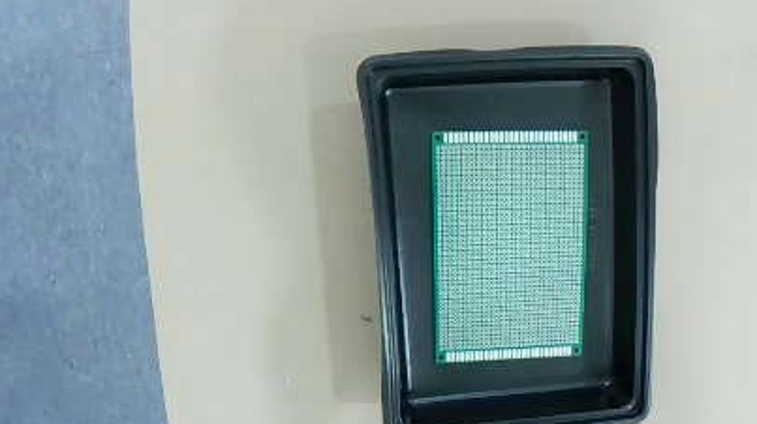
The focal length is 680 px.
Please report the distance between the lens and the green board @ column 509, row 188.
Approx. 33.0 centimeters
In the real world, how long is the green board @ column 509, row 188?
Approx. 11.8 centimeters
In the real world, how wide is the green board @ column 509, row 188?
Approx. 7.9 centimeters
